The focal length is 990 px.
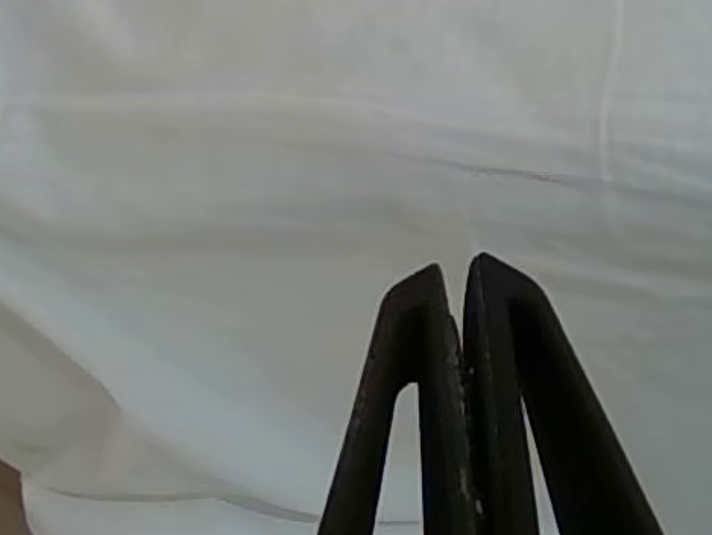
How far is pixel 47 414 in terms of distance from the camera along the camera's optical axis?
462mm

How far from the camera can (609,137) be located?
0.325m

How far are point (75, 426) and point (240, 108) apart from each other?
0.186 m

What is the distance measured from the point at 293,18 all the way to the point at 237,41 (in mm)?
21

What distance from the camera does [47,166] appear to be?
1.237ft

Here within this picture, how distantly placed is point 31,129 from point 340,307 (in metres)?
0.133

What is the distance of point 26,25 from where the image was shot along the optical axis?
37.9 cm

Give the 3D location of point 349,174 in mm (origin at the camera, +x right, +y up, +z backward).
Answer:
(-2, 32, -348)

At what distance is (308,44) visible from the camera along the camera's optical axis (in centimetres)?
35.3

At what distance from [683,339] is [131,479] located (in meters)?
0.250

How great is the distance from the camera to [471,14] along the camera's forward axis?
34.8 centimetres

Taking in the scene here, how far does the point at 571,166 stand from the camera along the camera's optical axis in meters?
0.329

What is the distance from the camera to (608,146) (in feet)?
1.068

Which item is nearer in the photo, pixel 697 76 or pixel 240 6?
pixel 697 76

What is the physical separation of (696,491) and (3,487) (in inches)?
26.89

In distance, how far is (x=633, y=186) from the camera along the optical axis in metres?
0.327

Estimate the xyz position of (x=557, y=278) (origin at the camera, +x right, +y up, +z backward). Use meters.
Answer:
(0.071, -0.005, -0.349)

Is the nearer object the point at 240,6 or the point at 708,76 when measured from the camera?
the point at 708,76

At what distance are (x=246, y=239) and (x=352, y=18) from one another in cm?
8.7

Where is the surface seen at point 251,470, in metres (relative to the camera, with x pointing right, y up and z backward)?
(-0.046, -0.090, -0.434)
